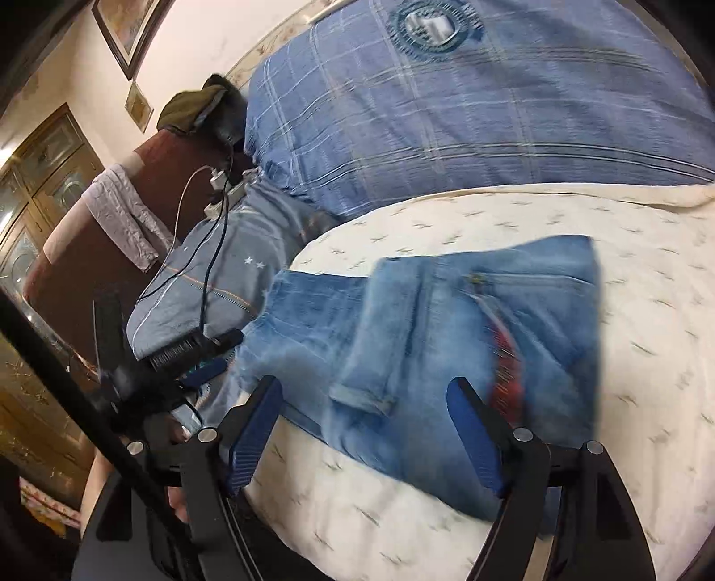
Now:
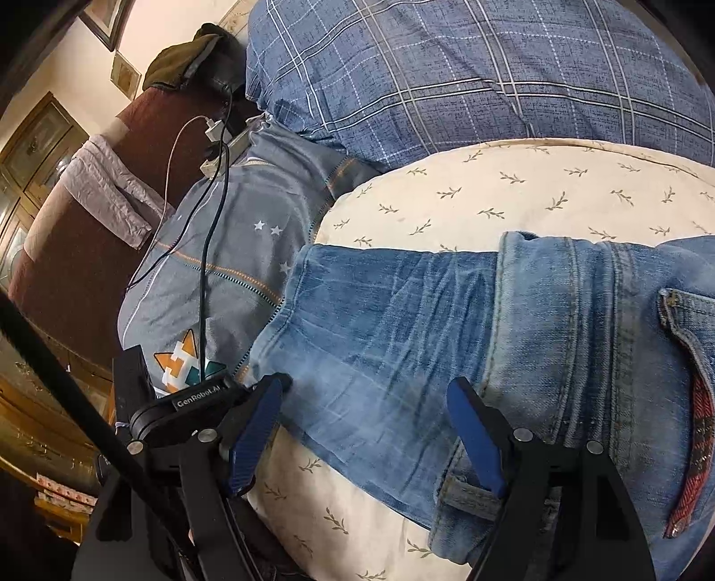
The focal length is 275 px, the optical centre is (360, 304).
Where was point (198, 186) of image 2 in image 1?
[201, 224]
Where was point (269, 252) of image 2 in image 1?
[254, 280]
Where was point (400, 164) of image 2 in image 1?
[355, 216]
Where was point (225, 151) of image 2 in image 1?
[226, 199]
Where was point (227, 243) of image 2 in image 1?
[223, 271]
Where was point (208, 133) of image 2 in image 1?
[212, 181]
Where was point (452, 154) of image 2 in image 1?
[386, 210]
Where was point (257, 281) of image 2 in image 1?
[244, 300]
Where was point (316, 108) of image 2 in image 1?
[296, 170]
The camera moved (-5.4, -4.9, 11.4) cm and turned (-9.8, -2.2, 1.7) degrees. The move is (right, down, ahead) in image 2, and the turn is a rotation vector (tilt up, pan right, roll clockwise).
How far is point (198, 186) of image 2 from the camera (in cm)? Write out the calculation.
Same point in image 1: (201, 224)
Lens distortion: too large to triangulate
Estimated depth ≈ 45.1 cm
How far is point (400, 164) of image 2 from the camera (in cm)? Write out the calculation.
Same point in image 1: (355, 216)
Lens distortion: too large to triangulate
Estimated depth ≈ 35.2 cm
